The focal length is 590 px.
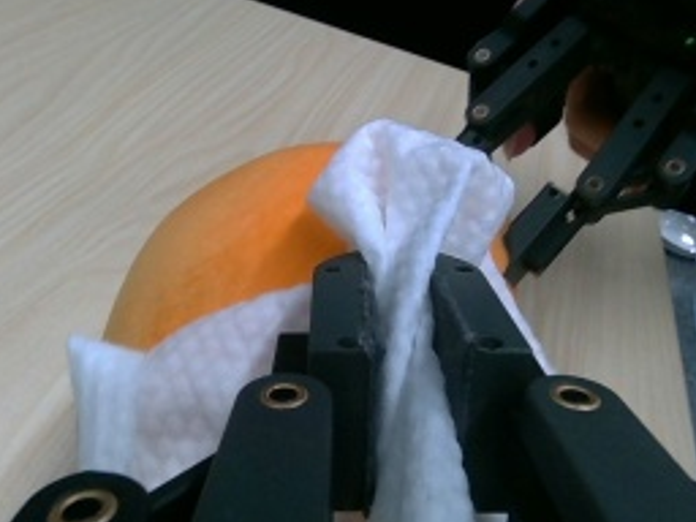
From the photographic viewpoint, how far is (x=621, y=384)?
0.831 feet

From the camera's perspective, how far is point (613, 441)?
61 millimetres

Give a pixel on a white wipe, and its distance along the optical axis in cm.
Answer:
(403, 191), 11.5 cm

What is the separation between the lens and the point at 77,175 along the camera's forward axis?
0.277 meters

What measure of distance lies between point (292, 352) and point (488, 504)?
0.110 ft

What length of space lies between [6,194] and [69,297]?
0.234 feet

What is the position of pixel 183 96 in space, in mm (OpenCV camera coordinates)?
(-99, -99, 352)

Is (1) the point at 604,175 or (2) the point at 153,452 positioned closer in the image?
(2) the point at 153,452

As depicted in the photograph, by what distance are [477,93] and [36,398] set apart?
18.1 cm

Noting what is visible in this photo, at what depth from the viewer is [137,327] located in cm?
12.1

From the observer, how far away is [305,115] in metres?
0.367

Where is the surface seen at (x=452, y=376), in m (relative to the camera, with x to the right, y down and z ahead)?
(0.014, 0.016, 0.082)

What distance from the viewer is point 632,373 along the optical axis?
0.260m

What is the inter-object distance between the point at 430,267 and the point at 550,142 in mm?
346

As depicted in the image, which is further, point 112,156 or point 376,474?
point 112,156

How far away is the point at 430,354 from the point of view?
0.089 m

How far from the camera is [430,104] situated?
0.415 metres

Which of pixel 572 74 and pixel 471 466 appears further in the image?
pixel 572 74
